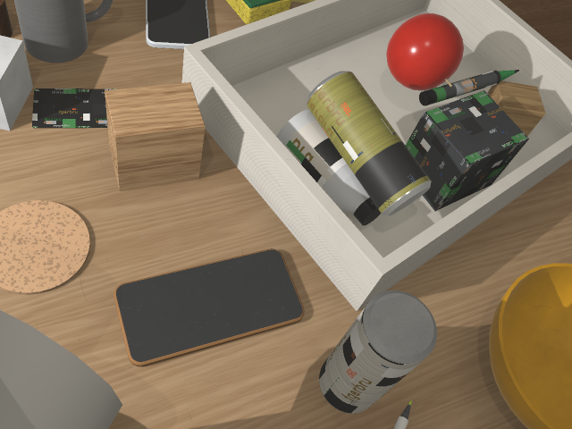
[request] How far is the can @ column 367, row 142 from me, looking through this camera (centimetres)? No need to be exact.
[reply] Somewhere near 52 centimetres.
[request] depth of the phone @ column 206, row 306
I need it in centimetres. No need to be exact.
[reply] It's about 51 centimetres away.
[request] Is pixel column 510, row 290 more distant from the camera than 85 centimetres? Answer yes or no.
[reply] No.
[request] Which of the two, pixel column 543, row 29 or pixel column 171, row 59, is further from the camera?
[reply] Farther: pixel column 543, row 29
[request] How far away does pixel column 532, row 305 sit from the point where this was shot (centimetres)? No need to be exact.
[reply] Estimated at 56 centimetres.
